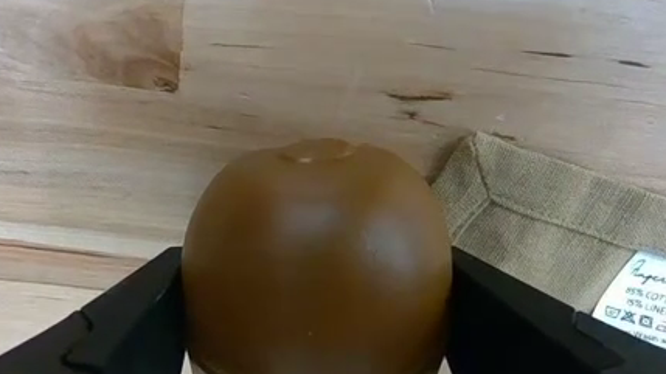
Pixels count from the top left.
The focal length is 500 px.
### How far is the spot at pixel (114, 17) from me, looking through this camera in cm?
9.7 cm

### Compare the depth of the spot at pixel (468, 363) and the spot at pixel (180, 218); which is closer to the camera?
The spot at pixel (468, 363)

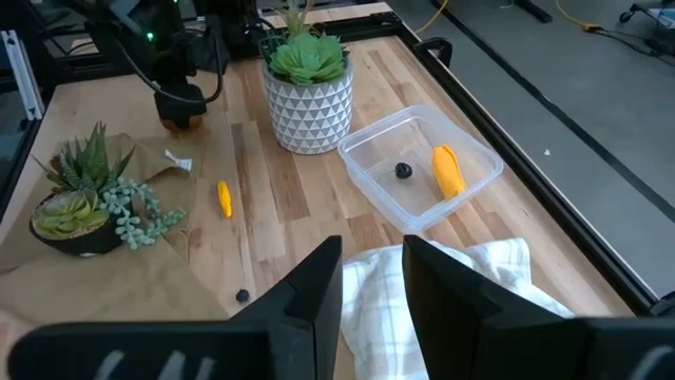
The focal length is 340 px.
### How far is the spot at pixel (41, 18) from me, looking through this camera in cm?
59.7 cm

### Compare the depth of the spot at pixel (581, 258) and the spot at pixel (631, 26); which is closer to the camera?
The spot at pixel (581, 258)

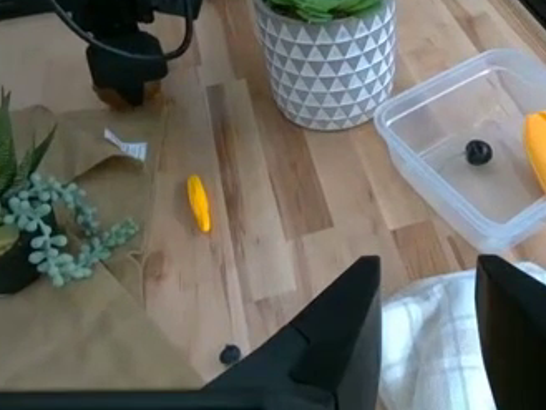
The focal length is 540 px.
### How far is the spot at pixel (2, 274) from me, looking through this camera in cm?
44.1 cm

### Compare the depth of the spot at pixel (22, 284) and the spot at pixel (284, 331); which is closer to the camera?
The spot at pixel (284, 331)

